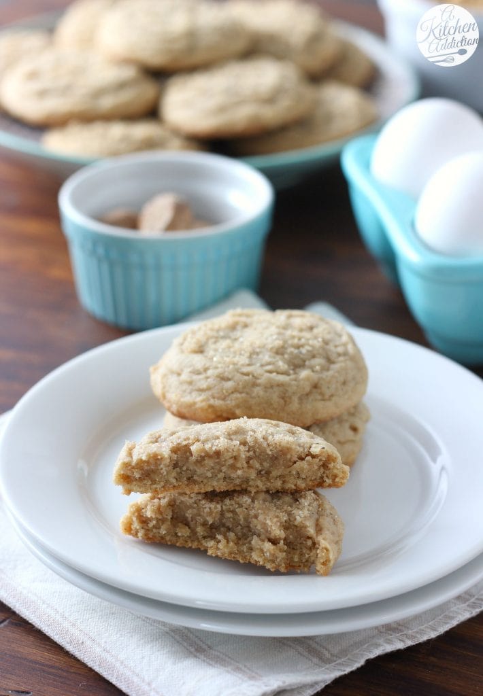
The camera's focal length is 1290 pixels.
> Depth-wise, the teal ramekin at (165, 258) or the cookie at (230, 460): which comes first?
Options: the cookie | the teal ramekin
the cookie
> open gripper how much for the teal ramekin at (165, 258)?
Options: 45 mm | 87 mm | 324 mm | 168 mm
87 mm
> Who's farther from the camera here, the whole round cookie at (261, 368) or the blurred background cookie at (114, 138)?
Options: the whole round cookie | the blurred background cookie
the blurred background cookie
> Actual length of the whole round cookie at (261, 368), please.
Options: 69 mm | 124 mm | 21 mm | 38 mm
69 mm
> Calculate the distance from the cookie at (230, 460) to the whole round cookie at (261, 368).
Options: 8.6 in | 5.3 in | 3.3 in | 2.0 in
2.0 in
